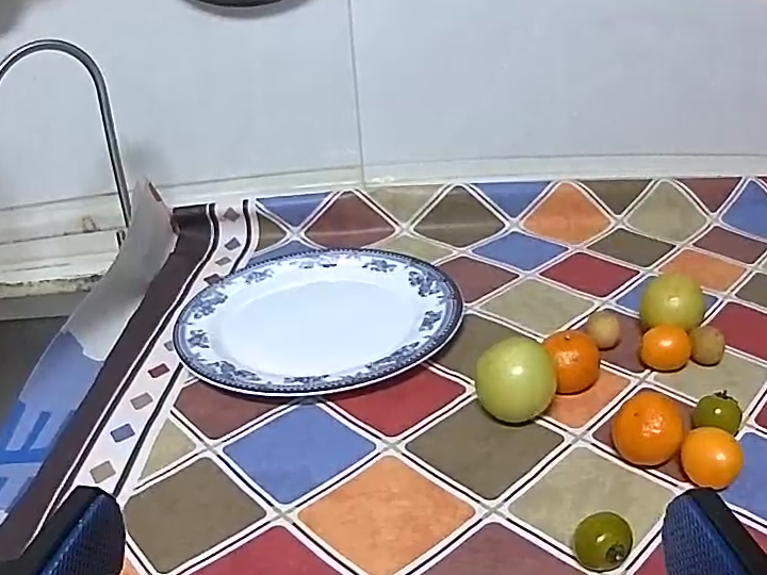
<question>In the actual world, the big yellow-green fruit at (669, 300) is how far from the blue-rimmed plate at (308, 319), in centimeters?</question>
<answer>Roughly 27.1 cm</answer>
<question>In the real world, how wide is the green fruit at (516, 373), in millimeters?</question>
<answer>Roughly 47 mm</answer>
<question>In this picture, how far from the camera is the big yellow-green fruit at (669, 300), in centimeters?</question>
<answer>Roughly 43.0 cm</answer>
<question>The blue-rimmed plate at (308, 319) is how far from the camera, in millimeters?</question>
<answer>Roughly 508 mm</answer>
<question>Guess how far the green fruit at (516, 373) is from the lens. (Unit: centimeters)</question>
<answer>Roughly 36.7 cm</answer>
